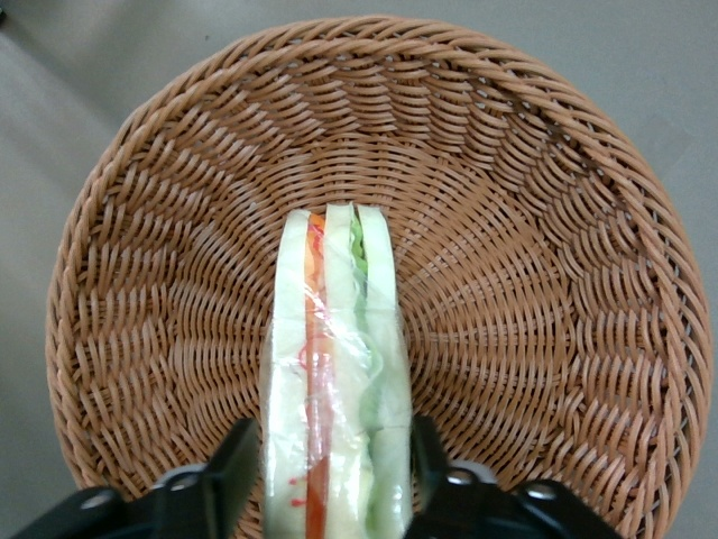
Next, the distance between the wrapped sandwich at (334, 383) and the spot at pixel (420, 348). Give it in mm. Digits only.

85

Next, the distance between the wicker basket at (539, 225) and the spot at pixel (661, 258). Give it in mm. Digits only.

62

Next, the distance between the spot at pixel (20, 403) and the spot at pixel (626, 337). Give it in mm. Digits only.

354

Next, the distance between the spot at pixel (447, 208) and the spot at pixel (74, 363). Give it in mm. Digits only.

202

Depth reading at the wicker basket at (539, 225) (mm)? Digits only.

220

How far does the camera sit from the spot at pixel (626, 337) (mm)? Digits only.

191

Less than 74 millimetres from the camera: is that where the wrapped sandwich at (334, 383) is?

No.

Check the photo: how much farther is the spot at pixel (447, 208) than the spot at pixel (661, 258) (mm)? Digits only.

57

